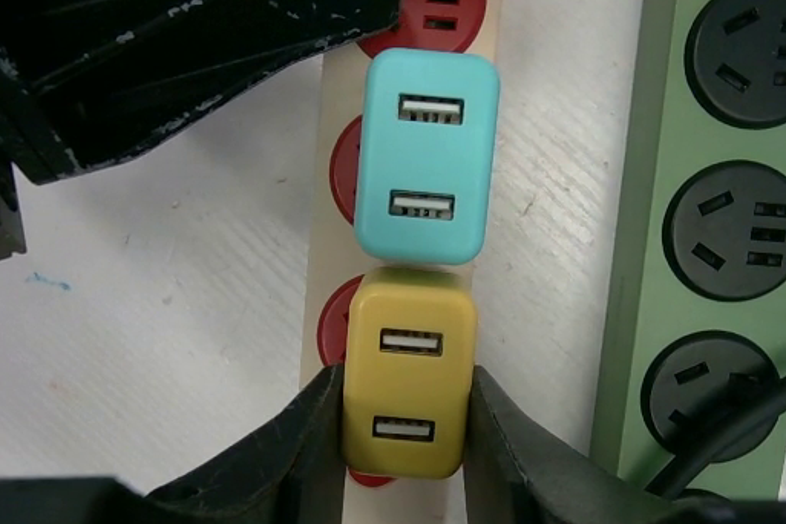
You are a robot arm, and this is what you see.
If this photo were mirrored by mistake, on which side of the green socket strip at <751, 11> would the yellow plug at <414, 317> appear, right or left? Answer: right
Reading the photo row by row from the top, which of the teal plug at <431, 100> or the yellow plug at <414, 317> would you reach first? Answer: the teal plug
If a laser pointer held at the green socket strip at <751, 11> put its dot on the yellow plug at <414, 317>, in which direction across the image was it shining, right or left? Answer: left
